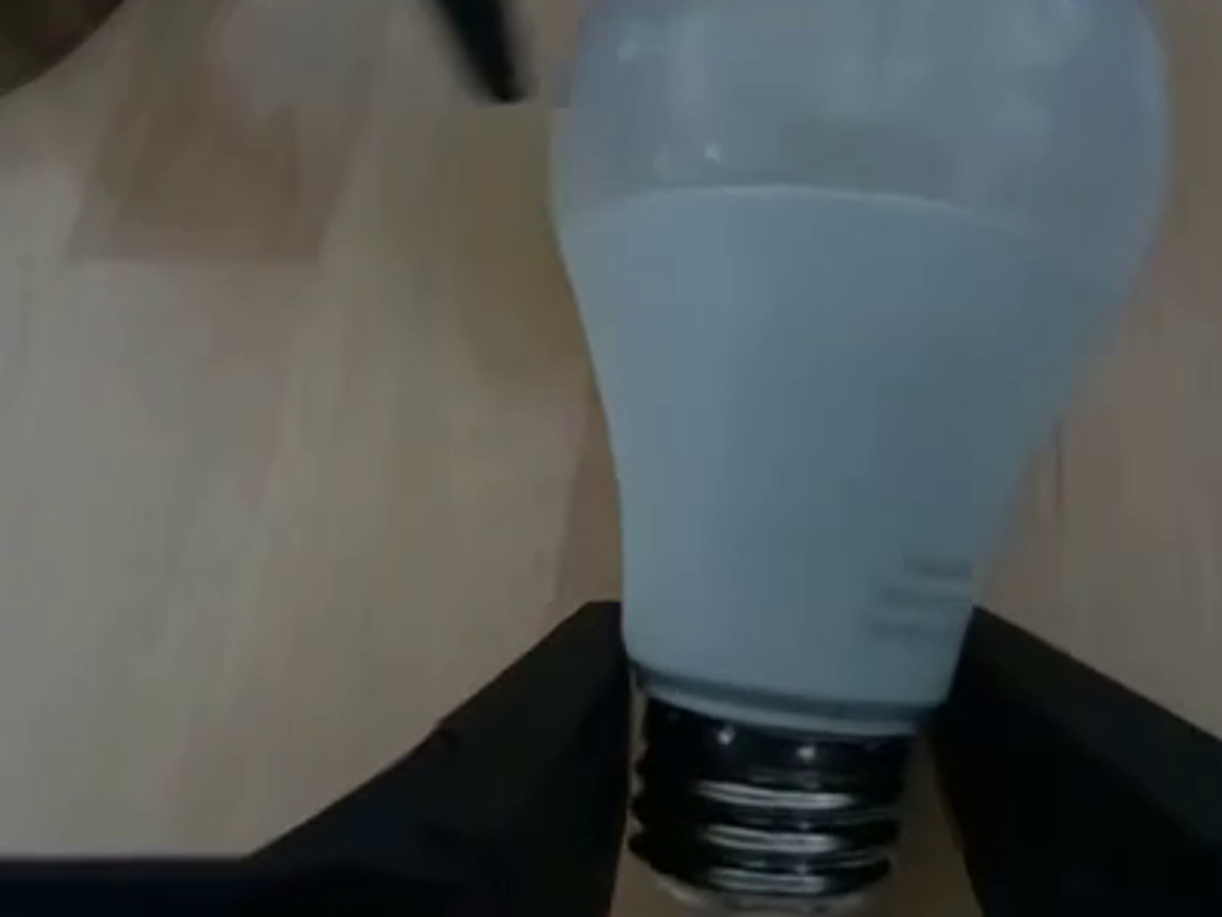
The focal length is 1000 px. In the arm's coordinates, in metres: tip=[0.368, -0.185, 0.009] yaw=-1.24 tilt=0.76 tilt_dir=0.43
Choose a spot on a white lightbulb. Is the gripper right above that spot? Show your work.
White lightbulb: pixel (847, 313)
Going straight down, the gripper lands at: (775, 647)
Gap right in the image ~ 0.006 m
Gap up in the image ~ 0.017 m
Image right, in the arm's axes = (cos(yaw), sin(yaw)) = (cos(-1.24), sin(-1.24)) = (0.325, -0.946)
Image up, in the arm's axes = (-sin(yaw), cos(yaw)) = (0.946, 0.325)
Move = gap right * image right + gap up * image up = 0.006 * (0.325, -0.946) + 0.017 * (0.946, 0.325) = (0.018, 0.000) m
New position = tip + move = (0.368, -0.185) + (0.018, 0.000) = (0.386, -0.185) m
Distance to move = sqrt(0.018**2 + 0.000**2) = 0.018 m
Lined up (within 0.02 m)? 0.018 < 0.02, so yes
